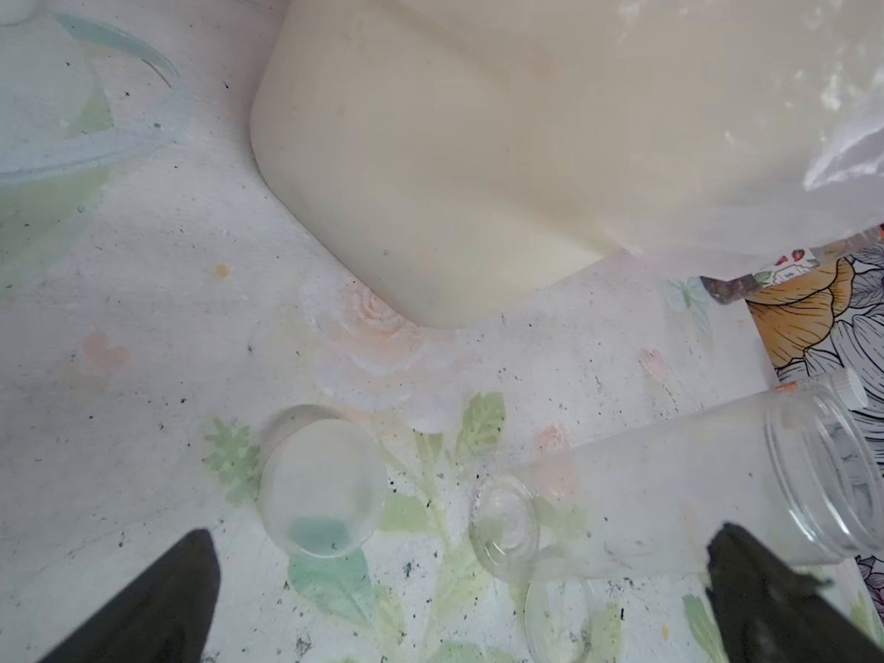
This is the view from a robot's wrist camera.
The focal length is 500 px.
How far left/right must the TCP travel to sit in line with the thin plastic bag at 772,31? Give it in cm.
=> Right 7 cm
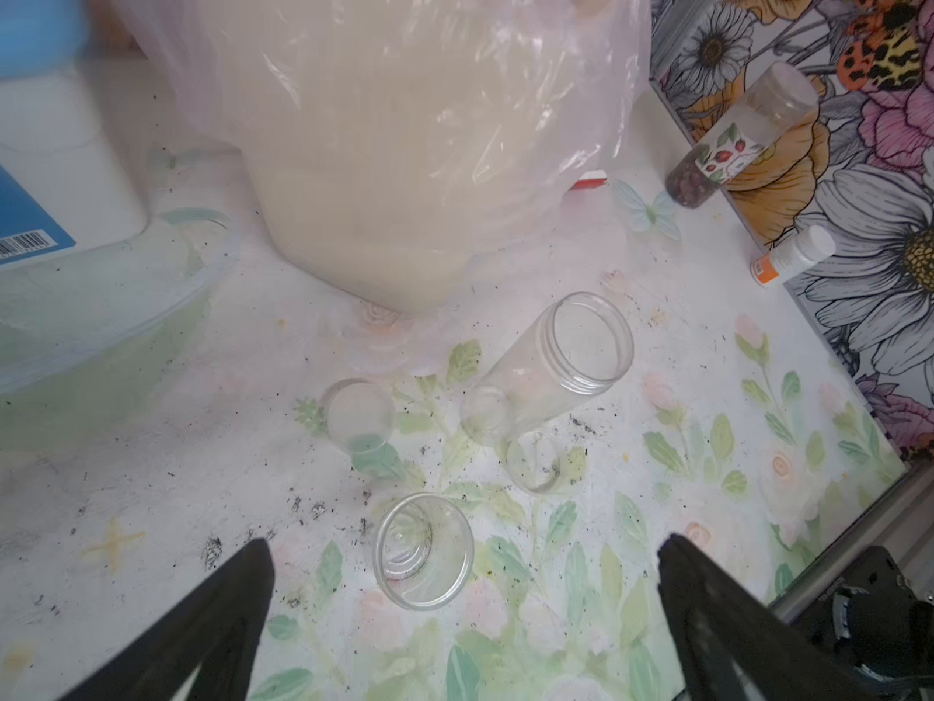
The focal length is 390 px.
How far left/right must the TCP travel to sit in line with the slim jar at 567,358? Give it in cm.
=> Right 5 cm
